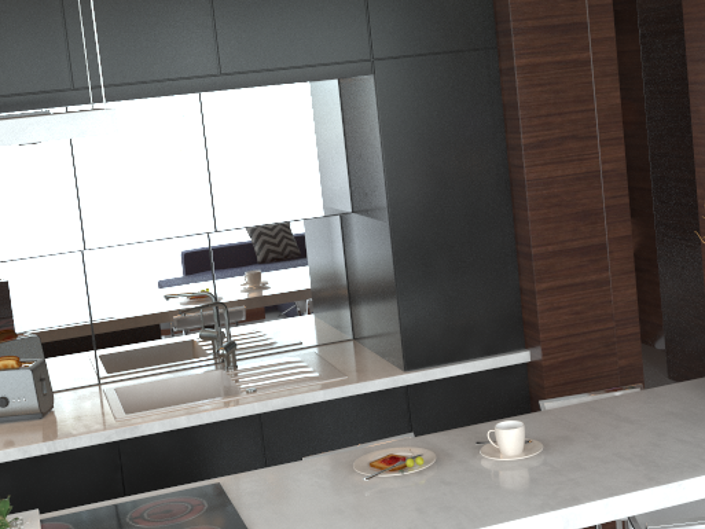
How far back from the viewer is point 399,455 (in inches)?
140

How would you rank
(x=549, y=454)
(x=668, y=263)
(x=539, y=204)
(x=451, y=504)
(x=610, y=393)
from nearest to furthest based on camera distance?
(x=451, y=504)
(x=549, y=454)
(x=610, y=393)
(x=539, y=204)
(x=668, y=263)

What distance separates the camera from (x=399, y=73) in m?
4.39

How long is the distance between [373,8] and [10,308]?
182 cm

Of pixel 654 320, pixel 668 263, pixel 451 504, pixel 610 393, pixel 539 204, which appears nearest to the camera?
pixel 451 504

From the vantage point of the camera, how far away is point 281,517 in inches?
127

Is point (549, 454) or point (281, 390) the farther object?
point (281, 390)

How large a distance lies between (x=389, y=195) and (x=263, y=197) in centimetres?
60

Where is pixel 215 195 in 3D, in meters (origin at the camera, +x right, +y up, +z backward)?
(-0.53, 0.27, -4.74)

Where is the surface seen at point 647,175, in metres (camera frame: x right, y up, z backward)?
(1.78, 0.54, -7.22)

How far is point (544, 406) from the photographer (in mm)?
4044

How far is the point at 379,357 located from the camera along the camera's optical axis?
4813 mm

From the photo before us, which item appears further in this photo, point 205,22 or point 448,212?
point 448,212

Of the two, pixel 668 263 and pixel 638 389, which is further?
pixel 668 263

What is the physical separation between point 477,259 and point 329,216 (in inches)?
26.3

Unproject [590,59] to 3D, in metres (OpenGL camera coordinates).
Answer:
(0.89, 0.76, -4.45)

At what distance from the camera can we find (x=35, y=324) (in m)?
4.81

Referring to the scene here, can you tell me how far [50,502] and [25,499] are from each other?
0.08 m

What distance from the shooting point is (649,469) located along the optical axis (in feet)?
10.6

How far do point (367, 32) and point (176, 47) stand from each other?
27.1 inches

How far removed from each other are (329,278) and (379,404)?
2.54 feet

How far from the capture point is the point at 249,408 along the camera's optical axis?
4.36 m

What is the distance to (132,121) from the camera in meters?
4.62
